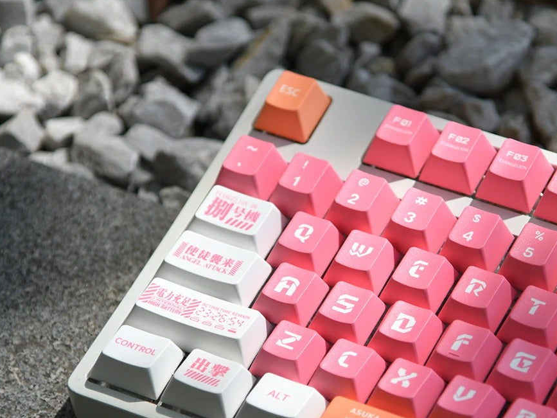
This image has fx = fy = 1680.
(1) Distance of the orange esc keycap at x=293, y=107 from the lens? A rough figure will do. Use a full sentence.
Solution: The estimated depth of the orange esc keycap at x=293, y=107 from the camera is 533 millimeters.
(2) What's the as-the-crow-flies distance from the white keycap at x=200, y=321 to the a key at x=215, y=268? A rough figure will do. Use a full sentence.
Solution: distance from the white keycap at x=200, y=321 to the a key at x=215, y=268 is roughly 19 millimeters
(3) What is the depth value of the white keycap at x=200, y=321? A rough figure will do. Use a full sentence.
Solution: The camera depth at the white keycap at x=200, y=321 is 489 millimeters.
